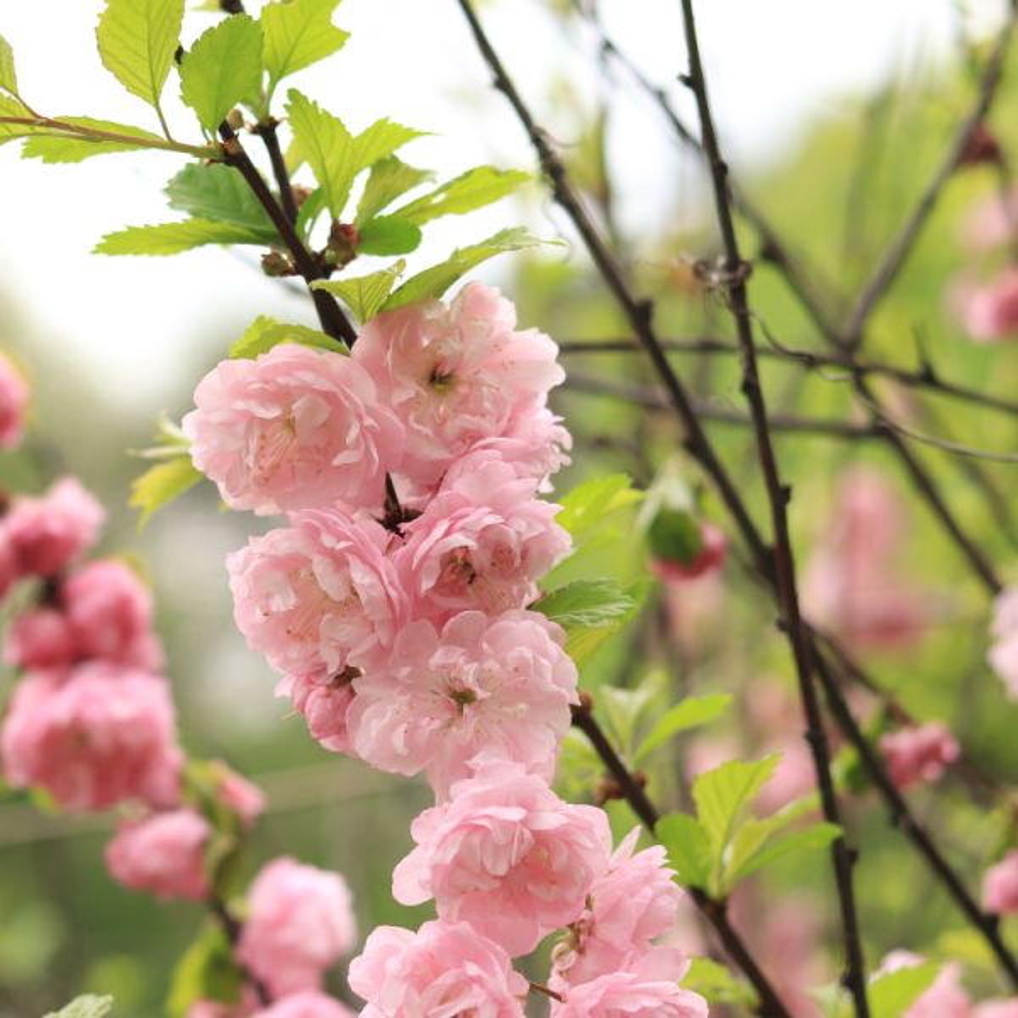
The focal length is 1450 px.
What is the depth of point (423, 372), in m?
0.232
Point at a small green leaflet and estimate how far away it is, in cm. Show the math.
Location: (175, 238)
Edges: (95, 246), (262, 234)
Size in the image = sqrt((262 - 95)^2 + (246 - 234)^2) = 167 px
True size: about 2.9 cm
Depth = focal length * true size / size in the image = 1450 * 2.9 / 167 = 25.2 cm
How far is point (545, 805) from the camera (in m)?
0.212
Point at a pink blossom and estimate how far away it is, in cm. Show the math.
Location: (467, 698)
Edges: (350, 730), (576, 667)
Size in the image = sqrt((576 - 350)^2 + (730 - 667)^2) = 235 px
True size: about 3.5 cm
Depth = focal length * true size / size in the image = 1450 * 3.5 / 235 = 21.6 cm
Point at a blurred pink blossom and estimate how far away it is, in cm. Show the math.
Location: (504, 857)
Edges: (396, 867), (609, 850)
Size in the image = sqrt((609 - 396)^2 + (867 - 850)^2) = 214 px
True size: about 3.1 cm
Depth = focal length * true size / size in the image = 1450 * 3.1 / 214 = 21.0 cm
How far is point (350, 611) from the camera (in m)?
0.220
